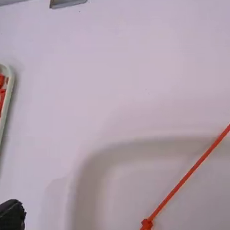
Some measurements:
How far is the small grey bracket at (69, 1) from me, looking through this camera in centimeters? No need to be exact. 42
How far do the fingertips need to slide left or right to match up with the white bowl at (100, 174) in centimeters? No need to be exact. Use signs: + is right. -5
Lateral offset direction of the small grey bracket at (69, 1) relative to the TCP: left or right? left
